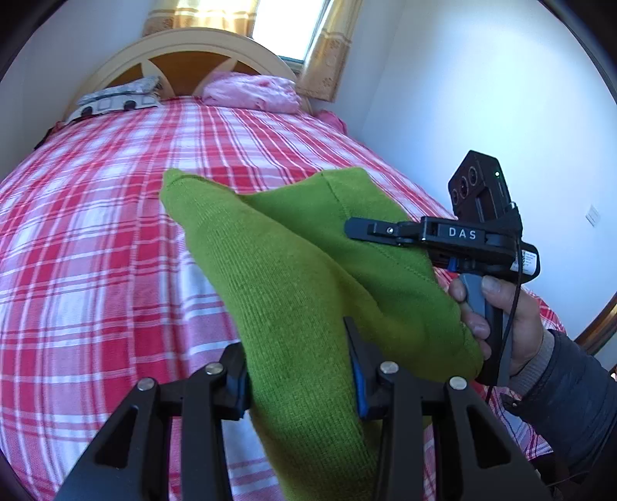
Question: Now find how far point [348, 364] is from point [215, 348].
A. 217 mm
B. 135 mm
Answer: B

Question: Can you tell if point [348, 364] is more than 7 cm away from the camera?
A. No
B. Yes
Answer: B

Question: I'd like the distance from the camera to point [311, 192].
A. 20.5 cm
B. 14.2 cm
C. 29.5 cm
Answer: A

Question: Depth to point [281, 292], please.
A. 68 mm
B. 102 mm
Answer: B

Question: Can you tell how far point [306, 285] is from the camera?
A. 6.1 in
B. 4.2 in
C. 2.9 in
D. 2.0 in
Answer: B

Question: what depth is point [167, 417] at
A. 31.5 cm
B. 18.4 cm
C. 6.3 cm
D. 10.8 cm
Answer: C

